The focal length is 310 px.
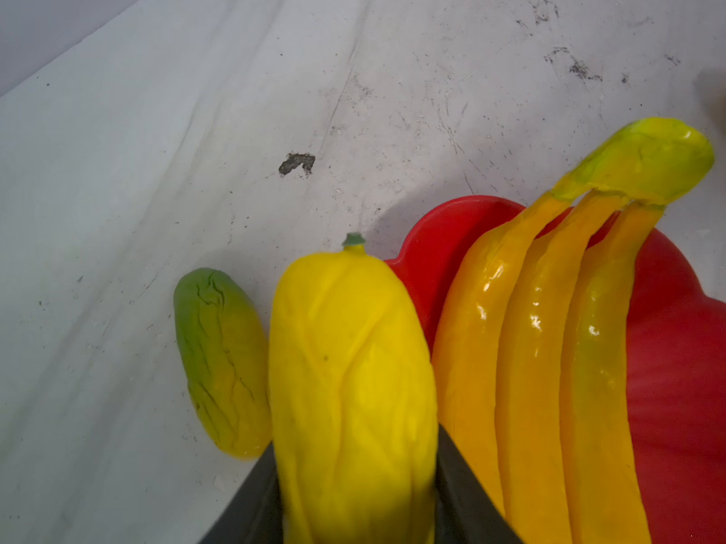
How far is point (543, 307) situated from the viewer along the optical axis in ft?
0.54

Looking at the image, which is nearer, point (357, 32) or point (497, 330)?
point (497, 330)

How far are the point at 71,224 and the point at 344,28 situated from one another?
0.29 meters

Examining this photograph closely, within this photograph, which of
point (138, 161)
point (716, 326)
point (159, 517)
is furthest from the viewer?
point (138, 161)

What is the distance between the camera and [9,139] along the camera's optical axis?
0.29m

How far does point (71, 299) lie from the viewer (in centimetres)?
24.4

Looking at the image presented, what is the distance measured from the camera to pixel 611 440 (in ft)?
0.51

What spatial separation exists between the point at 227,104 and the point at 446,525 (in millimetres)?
321

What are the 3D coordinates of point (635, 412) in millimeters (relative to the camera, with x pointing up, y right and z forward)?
(-79, 165, 186)

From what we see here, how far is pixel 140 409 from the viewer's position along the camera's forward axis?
21.8 centimetres

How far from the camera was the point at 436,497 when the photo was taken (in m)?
0.08

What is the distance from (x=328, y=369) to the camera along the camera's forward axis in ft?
0.21

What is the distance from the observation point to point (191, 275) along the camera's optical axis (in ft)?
0.68

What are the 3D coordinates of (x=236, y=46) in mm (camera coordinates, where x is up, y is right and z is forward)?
(206, -123, 296)

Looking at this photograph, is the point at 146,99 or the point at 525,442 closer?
the point at 525,442

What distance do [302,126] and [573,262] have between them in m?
0.23

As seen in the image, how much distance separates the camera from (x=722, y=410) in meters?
0.16

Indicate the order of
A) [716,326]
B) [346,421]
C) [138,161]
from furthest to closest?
1. [138,161]
2. [716,326]
3. [346,421]

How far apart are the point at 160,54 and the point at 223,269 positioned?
22.8 cm

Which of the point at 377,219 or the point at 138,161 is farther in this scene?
the point at 138,161

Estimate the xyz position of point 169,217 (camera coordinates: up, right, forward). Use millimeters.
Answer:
(43, -161, 255)

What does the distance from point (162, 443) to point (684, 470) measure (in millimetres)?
315

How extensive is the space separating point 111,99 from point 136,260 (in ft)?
0.54
